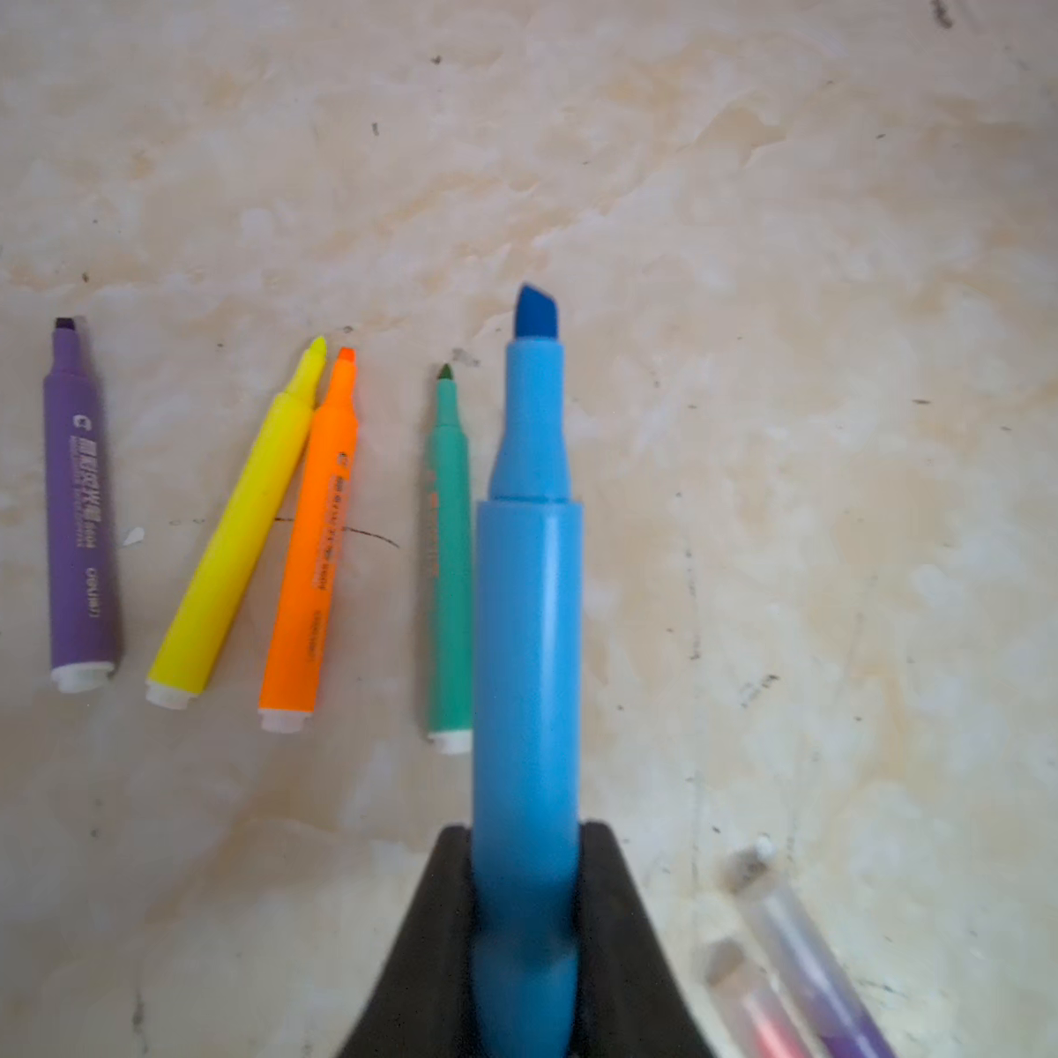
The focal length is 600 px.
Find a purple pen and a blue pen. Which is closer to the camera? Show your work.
Purple pen: pixel (79, 534), depth ≈ 18.2 cm
Blue pen: pixel (525, 835), depth ≈ 6.9 cm
Depths: 6.9 < 18.2
Answer: blue pen
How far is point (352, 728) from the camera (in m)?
0.183
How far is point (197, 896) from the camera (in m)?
0.166
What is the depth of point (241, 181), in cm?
24.1
